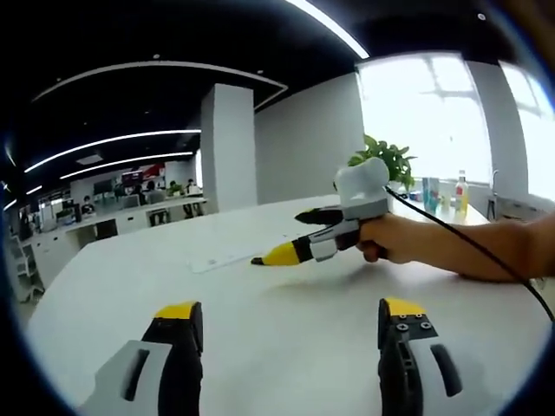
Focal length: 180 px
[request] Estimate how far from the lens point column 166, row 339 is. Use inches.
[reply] About 2.2 in.
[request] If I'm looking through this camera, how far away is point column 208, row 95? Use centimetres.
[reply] About 225.8 cm.
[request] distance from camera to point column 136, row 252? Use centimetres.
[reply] About 37.2 cm.
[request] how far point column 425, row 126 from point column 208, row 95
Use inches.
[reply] About 123.2 in.
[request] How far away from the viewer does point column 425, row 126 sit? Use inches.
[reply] About 61.0 in.
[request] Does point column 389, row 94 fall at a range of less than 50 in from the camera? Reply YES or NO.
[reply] NO.
